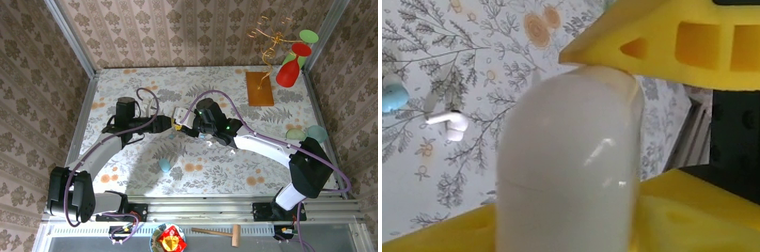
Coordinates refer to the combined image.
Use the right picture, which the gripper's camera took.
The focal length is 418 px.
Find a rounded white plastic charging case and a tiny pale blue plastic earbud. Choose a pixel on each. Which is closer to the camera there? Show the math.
Rounded white plastic charging case: at (568, 174), depth ~ 5.7 cm
Tiny pale blue plastic earbud: at (389, 96), depth ~ 26.6 cm
Comparison: 5.7 < 26.6
Closer to the camera: rounded white plastic charging case
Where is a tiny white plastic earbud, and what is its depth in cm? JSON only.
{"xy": [447, 123], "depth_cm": 31.2}
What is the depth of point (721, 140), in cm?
15.9
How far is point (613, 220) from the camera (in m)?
0.061
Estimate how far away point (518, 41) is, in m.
0.414
